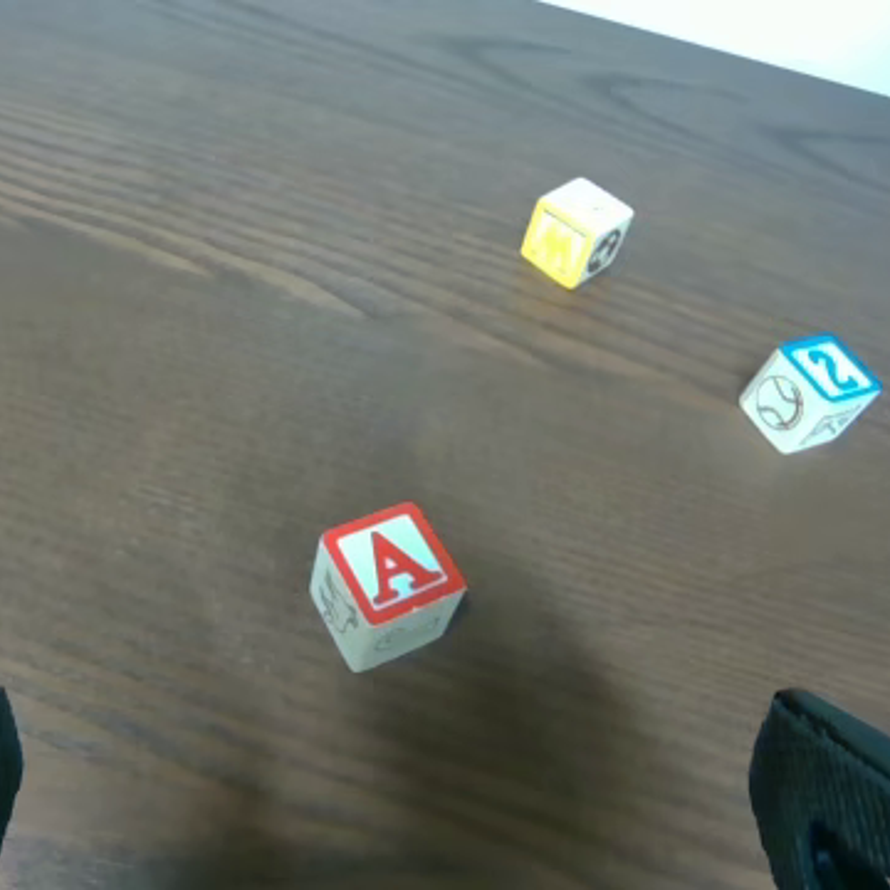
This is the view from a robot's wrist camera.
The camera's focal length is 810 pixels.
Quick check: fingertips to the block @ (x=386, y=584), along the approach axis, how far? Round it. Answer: around 10 cm
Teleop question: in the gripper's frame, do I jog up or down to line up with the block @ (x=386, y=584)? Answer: down
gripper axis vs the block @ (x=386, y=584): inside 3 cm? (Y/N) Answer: N
